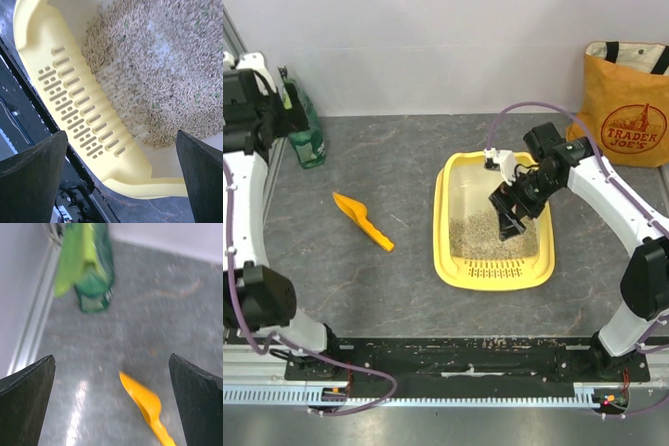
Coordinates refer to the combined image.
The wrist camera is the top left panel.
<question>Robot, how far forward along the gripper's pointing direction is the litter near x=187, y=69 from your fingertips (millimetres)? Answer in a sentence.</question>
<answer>The approach depth from the fingertips to the litter near x=187, y=69 is about 124 mm.</answer>
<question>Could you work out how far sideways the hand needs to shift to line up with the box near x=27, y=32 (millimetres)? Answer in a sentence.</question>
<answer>The side offset from the fingertips to the box near x=27, y=32 works out to 95 mm to the left.</answer>
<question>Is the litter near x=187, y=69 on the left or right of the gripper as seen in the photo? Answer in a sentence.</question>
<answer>With respect to the fingers, the litter near x=187, y=69 is located on the right.</answer>
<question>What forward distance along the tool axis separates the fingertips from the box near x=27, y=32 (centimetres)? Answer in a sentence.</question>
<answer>Looking down the gripper's axis, the fingertips are behind the box near x=27, y=32 by 11.1 cm.</answer>
